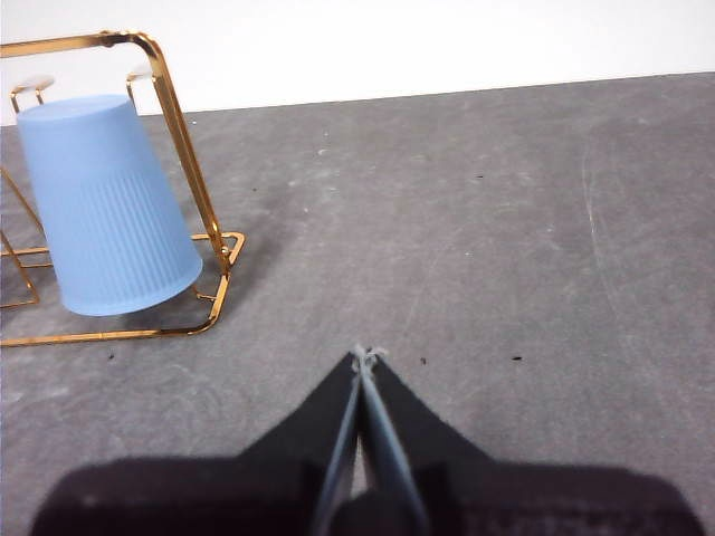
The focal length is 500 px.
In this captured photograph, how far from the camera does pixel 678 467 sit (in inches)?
8.76

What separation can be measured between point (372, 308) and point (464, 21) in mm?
500

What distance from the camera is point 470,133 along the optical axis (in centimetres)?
57.5

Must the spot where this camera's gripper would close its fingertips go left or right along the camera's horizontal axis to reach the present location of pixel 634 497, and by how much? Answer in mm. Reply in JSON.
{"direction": "right", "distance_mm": 29}

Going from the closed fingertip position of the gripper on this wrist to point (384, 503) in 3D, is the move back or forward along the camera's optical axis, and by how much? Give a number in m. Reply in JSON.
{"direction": "back", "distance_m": 0.051}

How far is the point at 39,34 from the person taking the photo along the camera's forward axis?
70.9 cm

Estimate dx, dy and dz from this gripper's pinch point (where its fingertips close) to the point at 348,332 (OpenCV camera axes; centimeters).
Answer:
(-1.1, 1.6, 18.3)

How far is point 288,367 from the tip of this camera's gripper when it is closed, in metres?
0.172

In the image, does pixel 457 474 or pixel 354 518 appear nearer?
pixel 457 474

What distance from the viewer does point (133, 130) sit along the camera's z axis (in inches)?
10.60

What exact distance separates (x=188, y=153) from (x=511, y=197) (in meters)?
0.269

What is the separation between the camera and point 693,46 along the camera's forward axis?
660 mm

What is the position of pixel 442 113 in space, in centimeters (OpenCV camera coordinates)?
(9.8, -19.5, 64.1)

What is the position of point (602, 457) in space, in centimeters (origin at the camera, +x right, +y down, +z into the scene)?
(10.8, 8.7, 23.0)

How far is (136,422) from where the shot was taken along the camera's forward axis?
27.3 cm

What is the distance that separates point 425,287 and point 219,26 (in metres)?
0.542

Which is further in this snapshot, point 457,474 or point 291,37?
point 291,37

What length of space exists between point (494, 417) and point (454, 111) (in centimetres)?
48.0

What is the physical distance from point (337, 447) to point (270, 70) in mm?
718

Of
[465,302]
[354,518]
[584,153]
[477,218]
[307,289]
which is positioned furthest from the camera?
[584,153]

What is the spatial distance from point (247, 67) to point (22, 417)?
57.0 centimetres

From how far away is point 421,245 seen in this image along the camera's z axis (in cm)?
39.2

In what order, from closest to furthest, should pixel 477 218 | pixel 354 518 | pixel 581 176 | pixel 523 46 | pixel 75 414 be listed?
pixel 354 518 → pixel 75 414 → pixel 477 218 → pixel 581 176 → pixel 523 46

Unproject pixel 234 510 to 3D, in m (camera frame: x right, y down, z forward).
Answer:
(-0.014, 0.025, 0.052)

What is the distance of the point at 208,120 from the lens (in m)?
0.713

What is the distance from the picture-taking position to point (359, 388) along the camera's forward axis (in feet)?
0.358

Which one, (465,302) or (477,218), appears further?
(477,218)
